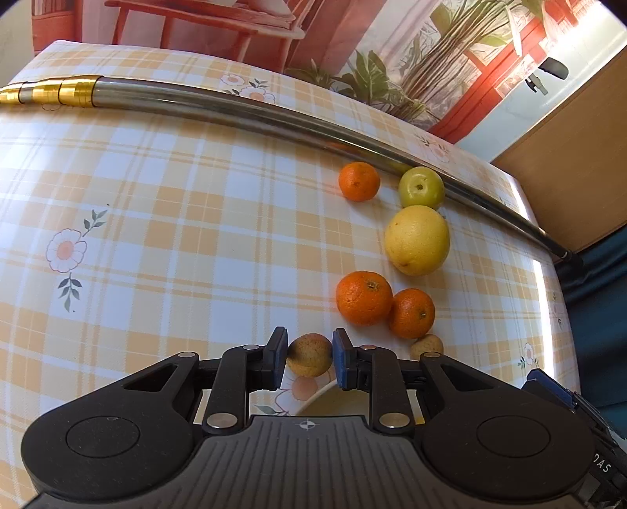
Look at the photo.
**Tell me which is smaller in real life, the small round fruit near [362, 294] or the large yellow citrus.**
the small round fruit

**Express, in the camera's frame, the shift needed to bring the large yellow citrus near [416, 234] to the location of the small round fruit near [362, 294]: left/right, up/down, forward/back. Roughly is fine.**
left 2 inches, down 2 inches, back 1 inch

